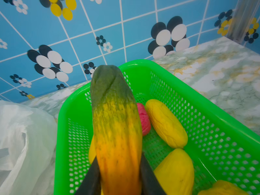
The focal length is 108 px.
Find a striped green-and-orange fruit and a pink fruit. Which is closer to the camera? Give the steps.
Striped green-and-orange fruit: at (115, 121), depth ≈ 7.0 cm
Pink fruit: at (144, 118), depth ≈ 22.4 cm
Compare the depths: 7.0 < 22.4
Closer to the camera: striped green-and-orange fruit
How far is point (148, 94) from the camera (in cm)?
32.4
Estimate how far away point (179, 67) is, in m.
0.368
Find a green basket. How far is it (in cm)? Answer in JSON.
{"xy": [198, 98], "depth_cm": 17.9}
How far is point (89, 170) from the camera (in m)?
0.069
